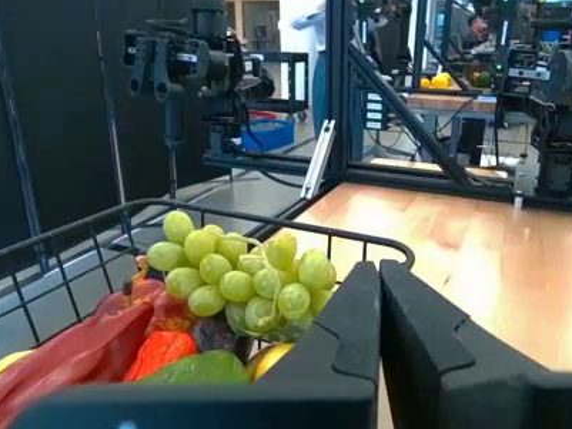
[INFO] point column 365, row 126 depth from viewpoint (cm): 88
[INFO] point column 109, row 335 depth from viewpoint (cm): 25
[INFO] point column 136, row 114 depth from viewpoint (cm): 311
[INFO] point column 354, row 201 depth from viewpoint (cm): 72
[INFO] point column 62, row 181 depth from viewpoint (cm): 282
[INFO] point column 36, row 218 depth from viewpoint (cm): 261
